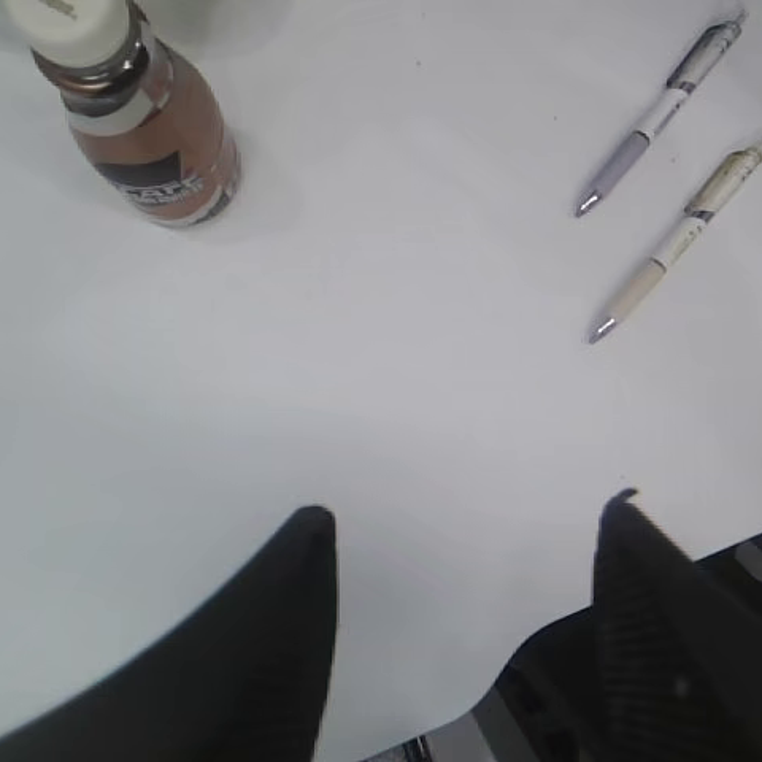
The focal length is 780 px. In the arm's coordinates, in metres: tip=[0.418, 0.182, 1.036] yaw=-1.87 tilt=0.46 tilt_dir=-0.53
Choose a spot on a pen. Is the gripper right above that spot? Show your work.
Pen: at (740, 165)
Spot straight below the gripper: (399, 462)
Offset right in the image ≈ 0.179 m
Offset up in the image ≈ 0.158 m
Image right, in the arm's axes = (cos(yaw), sin(yaw)) = (cos(-1.87), sin(-1.87)) = (-0.295, -0.956)
Image up, in the arm's axes = (-sin(yaw), cos(yaw)) = (0.956, -0.295)
Move = offset right × image right + offset up × image up = 0.179 × (-0.295, -0.956) + 0.158 × (0.956, -0.295) = (0.098, -0.218) m
Target = tip + move = (0.418, 0.182) + (0.098, -0.218) = (0.516, -0.036) m
Length of the move = √(0.098² + (-0.218)²) = 0.239 m
Lined up (within 0.02 m)? 0.239 ≥ 0.02, so no
